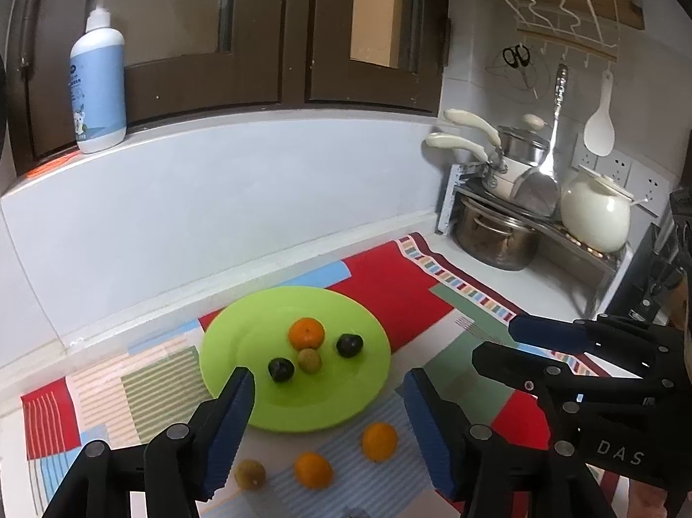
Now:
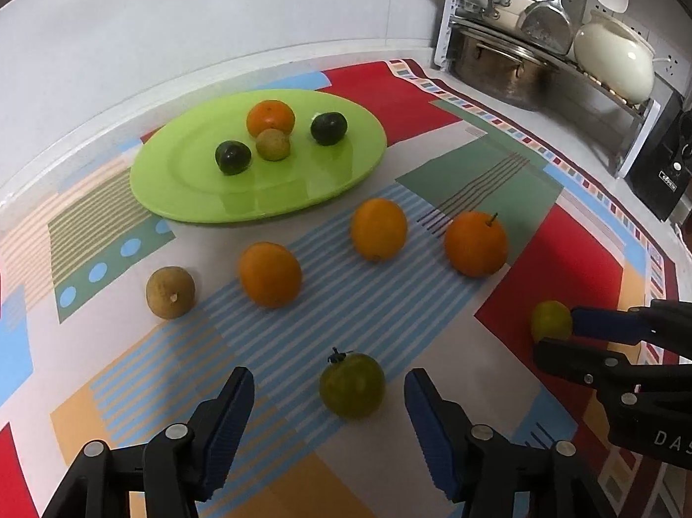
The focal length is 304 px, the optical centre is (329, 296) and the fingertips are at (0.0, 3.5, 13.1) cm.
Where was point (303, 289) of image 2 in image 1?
[331, 475]
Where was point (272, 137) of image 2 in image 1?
[310, 357]
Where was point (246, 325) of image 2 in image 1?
[296, 496]
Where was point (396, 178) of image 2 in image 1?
[396, 388]
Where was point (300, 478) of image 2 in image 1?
out of view
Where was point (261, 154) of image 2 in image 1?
[301, 368]
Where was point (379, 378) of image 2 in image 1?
out of view
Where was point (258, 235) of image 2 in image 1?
[303, 445]
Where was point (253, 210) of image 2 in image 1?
[298, 425]
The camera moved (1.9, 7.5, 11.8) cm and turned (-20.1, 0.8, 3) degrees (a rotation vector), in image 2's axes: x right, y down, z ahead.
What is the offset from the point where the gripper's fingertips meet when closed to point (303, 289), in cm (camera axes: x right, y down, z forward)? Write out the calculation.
In image 1: (331, 475)
Lens distortion: too large to triangulate
Estimated depth ≈ 16.6 cm
Right of the camera = (x − centre x) × depth / focal length = (303 − 329) × 16.6 / 304 = -1.4 cm
Down from the camera = (y − centre y) × depth / focal length = (289 − 296) × 16.6 / 304 = -0.4 cm
Offset = (right, down, depth) − fingertips = (-1.4, -0.4, 16.6) − (0.0, 3.5, 13.1) = (-1.4, -3.9, 3.5) cm
Is that point where the fingertips would close? no
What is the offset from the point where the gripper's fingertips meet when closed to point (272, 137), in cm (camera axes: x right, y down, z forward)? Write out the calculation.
In image 1: (310, 357)
Lens distortion: too large to triangulate
Estimated depth ≈ 20.7 cm
Right of the camera ≈ -4.4 cm
Down from the camera ≈ -12.1 cm
Offset = (right, down, depth) − fingertips = (-4.4, -12.1, 20.7) − (0.0, 3.5, 13.1) = (-4.4, -15.6, 7.6) cm
Is that point where the fingertips would close? no
